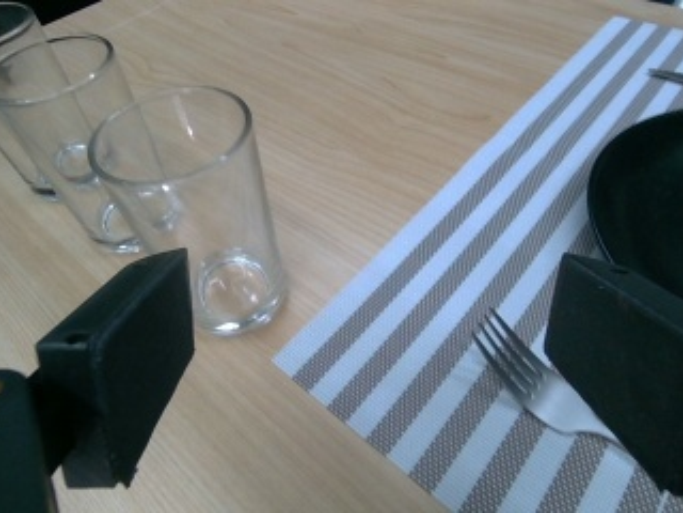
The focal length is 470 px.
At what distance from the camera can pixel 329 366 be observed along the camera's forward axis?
227mm

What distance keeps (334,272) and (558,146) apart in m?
0.183

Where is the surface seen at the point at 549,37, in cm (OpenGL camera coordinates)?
(18.5, 19.5, -41.9)

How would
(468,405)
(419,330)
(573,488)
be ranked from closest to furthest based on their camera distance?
(573,488), (468,405), (419,330)

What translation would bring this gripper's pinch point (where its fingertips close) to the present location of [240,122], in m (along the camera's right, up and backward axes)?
(-0.046, 0.061, -0.075)

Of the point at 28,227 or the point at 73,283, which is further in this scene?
the point at 28,227

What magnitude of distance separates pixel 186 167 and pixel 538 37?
358 mm

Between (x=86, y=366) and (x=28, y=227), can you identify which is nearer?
(x=86, y=366)

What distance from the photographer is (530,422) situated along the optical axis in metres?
0.205

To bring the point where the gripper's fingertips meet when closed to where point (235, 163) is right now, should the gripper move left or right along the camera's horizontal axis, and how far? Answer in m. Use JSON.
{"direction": "left", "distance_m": 0.042}

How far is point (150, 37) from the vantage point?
0.474 m

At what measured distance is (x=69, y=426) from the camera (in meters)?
0.065

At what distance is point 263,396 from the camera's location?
21.9 cm

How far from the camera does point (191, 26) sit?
0.482m

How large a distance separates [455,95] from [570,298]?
0.312 m

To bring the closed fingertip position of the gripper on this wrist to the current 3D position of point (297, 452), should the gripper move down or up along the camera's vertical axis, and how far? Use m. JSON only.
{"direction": "down", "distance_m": 0.079}

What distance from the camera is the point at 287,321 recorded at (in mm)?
244

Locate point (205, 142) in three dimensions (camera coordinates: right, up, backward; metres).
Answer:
(-0.061, 0.052, -0.207)

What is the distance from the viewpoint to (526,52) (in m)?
0.405

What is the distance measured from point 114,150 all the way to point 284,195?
13.5 cm

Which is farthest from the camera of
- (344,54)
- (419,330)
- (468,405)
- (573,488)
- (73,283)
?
(344,54)

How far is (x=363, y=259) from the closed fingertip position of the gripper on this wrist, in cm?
15.6

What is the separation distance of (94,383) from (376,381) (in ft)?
0.558

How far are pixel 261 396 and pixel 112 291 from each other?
154 mm

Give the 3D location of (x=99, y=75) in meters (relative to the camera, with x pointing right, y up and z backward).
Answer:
(-0.111, 0.083, -0.207)

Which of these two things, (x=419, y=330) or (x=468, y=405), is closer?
(x=468, y=405)

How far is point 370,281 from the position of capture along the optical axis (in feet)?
0.847
